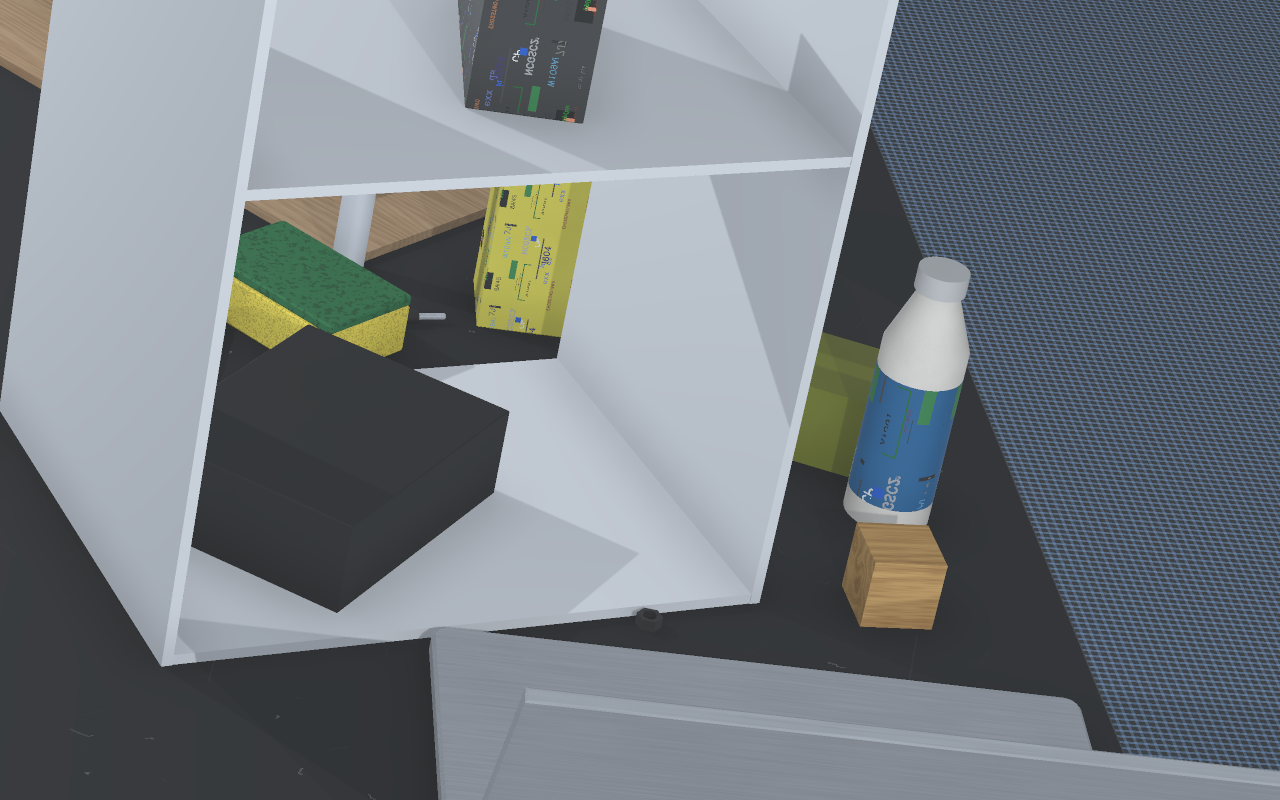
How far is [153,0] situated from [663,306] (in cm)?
41.4

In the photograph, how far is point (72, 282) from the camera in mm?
2433

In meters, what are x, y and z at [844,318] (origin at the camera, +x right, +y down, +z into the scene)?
(0.128, -0.051, 2.836)

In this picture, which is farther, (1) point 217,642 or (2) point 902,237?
(2) point 902,237

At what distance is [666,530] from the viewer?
2.559 m

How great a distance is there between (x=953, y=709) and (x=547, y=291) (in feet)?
1.424

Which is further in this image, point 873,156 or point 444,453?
point 873,156

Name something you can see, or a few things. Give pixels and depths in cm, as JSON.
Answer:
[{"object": "bottle", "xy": [912, 401], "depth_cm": 257.2}, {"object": "sponge", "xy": [311, 292], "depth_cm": 265.8}]

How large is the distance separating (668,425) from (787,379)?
0.475ft

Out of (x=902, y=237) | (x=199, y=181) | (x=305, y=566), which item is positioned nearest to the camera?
(x=199, y=181)

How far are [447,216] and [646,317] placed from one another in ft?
0.916

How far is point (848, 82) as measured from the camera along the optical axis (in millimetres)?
2381

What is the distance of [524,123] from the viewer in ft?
7.696

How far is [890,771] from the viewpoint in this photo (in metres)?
2.075

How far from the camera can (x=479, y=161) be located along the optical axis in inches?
90.49

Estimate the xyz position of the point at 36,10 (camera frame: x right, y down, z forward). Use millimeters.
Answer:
(-399, -258, 2993)

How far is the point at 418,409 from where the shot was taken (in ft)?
8.250

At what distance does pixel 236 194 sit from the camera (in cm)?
222.3
